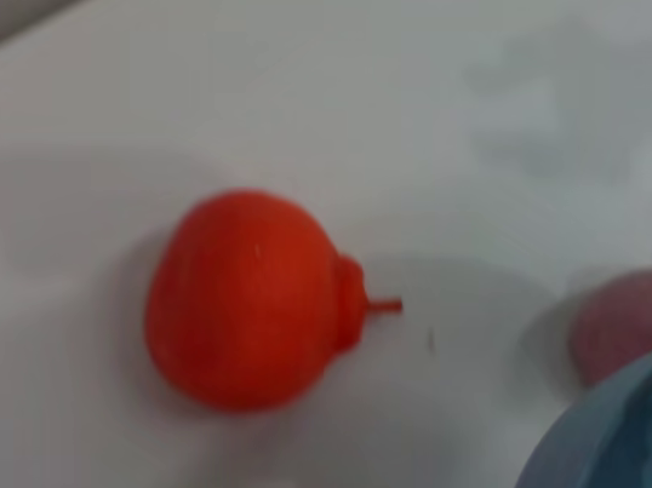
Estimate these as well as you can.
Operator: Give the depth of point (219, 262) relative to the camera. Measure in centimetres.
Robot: About 24.7 centimeters.
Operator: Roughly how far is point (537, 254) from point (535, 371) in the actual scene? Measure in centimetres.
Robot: About 5.3 centimeters.
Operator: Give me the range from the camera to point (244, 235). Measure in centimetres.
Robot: About 25.1 centimeters.
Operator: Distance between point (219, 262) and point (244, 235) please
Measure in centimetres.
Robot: About 1.2 centimeters.
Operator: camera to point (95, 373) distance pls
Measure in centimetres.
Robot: About 28.5 centimeters.
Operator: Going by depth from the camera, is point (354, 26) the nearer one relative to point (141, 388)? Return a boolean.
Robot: False
